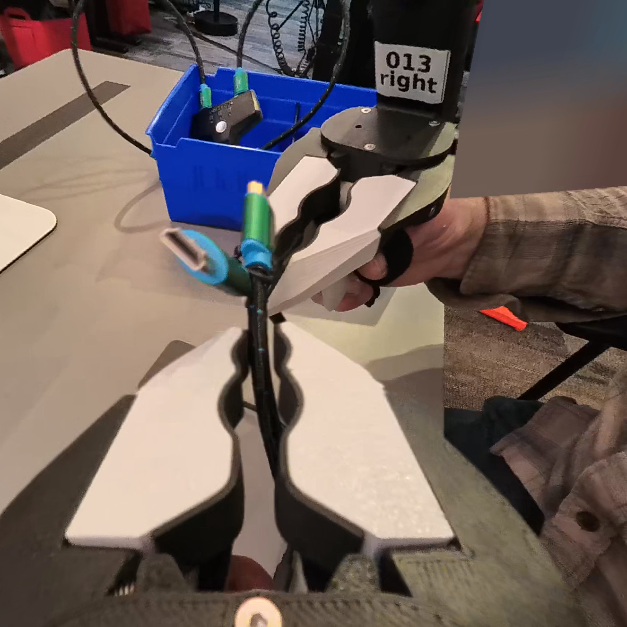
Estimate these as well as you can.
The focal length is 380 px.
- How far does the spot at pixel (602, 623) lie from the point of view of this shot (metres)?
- ~0.22 metres
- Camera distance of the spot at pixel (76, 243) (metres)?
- ~0.40 metres
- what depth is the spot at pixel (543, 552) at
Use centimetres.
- ~6 centimetres
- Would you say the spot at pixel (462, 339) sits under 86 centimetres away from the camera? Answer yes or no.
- no
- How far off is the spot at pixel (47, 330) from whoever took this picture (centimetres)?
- ~31 centimetres
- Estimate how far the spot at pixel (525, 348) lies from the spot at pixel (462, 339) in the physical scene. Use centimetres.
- ~23 centimetres
